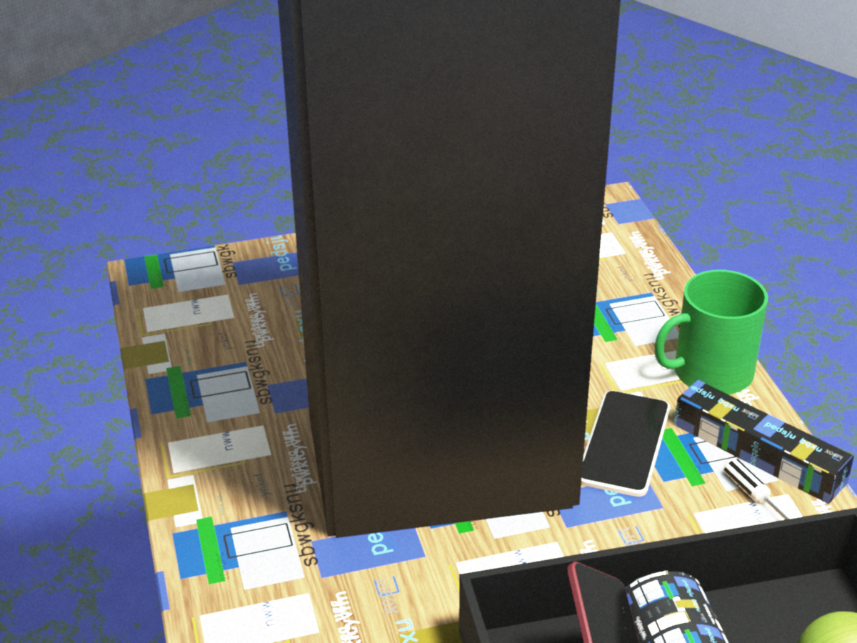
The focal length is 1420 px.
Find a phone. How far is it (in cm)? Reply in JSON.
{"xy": [624, 443], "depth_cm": 148.3}
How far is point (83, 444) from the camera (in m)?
2.845
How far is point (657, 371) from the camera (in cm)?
159.0
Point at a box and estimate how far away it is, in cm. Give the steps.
Pixel: (763, 441)
Edges: (677, 398), (847, 483)
Apparent size = √((847 − 677)² + (483 − 398)²) = 190 px
Physical size ≈ 19.1 cm
Depth = focal length × physical size / apparent size = 1420 × 19.1 / 190 = 142.7 cm
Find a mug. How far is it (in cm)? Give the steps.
Pixel: (715, 337)
Edges: (701, 380), (720, 270)
Apparent size = √((720 − 701)² + (380 − 270)²) = 112 px
Physical size ≈ 12.4 cm
Depth = focal length × physical size / apparent size = 1420 × 12.4 / 112 = 157.2 cm
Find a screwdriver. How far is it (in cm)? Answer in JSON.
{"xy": [750, 484], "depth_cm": 142.0}
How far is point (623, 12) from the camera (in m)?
4.411
